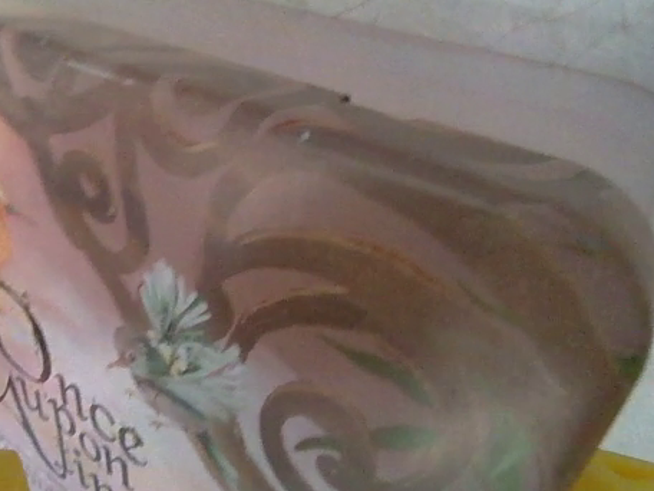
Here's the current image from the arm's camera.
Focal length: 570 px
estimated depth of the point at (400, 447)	7.5 cm.
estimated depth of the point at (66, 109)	8.5 cm.
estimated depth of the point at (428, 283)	6.7 cm.
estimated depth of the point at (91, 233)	9.2 cm.
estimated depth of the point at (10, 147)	9.5 cm.
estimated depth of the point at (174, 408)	9.7 cm.
